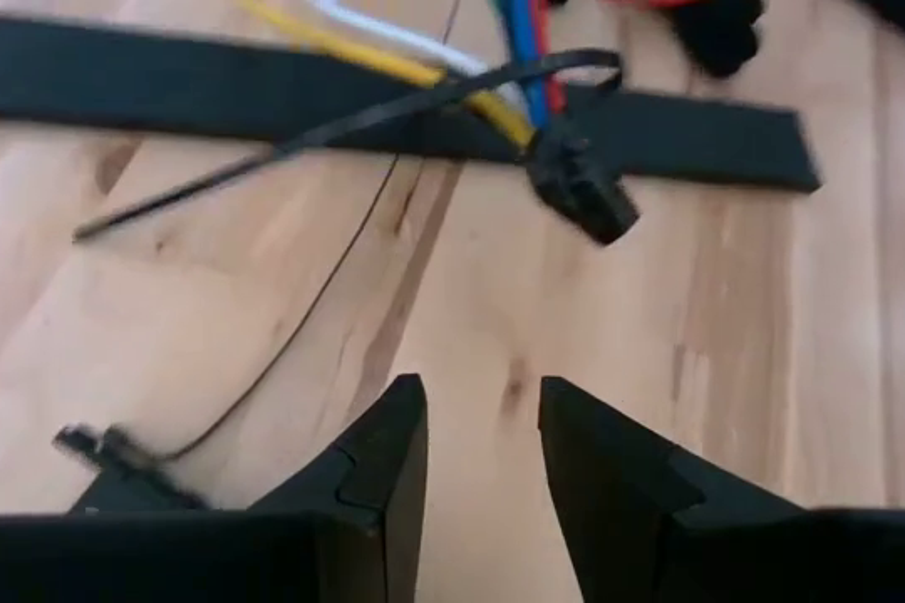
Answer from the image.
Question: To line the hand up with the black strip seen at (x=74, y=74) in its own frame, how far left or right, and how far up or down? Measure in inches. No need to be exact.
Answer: Shift 7in left and 3in up.

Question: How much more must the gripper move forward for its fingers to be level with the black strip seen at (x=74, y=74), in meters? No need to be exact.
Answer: 0.15m ahead.

